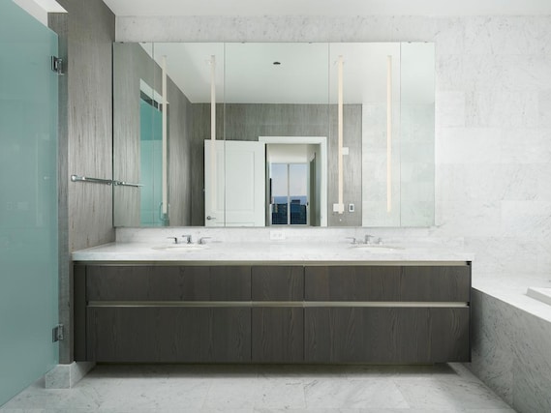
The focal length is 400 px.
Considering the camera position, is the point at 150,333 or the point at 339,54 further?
the point at 339,54

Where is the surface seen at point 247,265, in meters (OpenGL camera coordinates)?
(-0.17, -0.36, -2.41)

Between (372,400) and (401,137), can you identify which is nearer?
(372,400)

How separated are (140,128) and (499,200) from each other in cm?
272

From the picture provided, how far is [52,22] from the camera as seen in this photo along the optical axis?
2287 millimetres

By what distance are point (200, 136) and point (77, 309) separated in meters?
1.42

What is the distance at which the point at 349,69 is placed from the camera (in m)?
2.92

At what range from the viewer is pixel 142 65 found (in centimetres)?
294

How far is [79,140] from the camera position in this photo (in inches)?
96.3

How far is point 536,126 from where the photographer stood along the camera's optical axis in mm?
2951

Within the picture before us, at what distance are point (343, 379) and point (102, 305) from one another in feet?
5.03

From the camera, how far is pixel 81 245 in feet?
8.16

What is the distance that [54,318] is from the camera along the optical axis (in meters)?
2.32

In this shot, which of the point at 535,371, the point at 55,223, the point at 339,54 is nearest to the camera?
the point at 535,371

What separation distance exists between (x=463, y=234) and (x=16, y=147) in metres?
2.93

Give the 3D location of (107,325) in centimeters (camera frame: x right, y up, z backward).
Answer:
(-101, -71, -240)

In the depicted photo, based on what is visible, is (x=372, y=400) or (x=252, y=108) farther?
(x=252, y=108)

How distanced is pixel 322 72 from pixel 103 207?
6.06 ft

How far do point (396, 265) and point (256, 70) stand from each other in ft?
5.62

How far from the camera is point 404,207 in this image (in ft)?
9.62

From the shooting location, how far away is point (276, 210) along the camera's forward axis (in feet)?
9.81

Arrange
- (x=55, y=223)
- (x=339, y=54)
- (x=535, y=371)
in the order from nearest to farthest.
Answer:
(x=535, y=371) < (x=55, y=223) < (x=339, y=54)

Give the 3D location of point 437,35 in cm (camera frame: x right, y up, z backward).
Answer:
(121, 129, -298)
